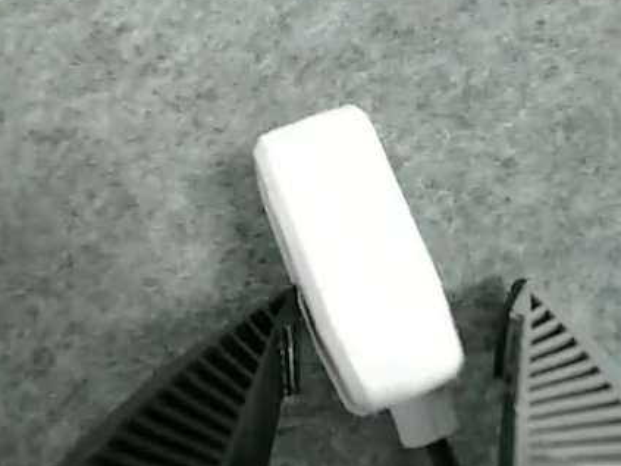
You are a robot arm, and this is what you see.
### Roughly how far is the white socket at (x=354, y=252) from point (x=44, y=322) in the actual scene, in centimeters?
My estimate is 8 centimeters.

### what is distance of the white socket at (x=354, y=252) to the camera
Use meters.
I'd say 0.11 meters.

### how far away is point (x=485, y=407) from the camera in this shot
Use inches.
Close to 5 inches.

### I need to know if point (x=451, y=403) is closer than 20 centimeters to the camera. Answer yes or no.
Yes.

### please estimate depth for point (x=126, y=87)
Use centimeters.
Maybe 16 centimeters.

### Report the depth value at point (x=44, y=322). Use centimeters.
Looks like 15 centimeters.

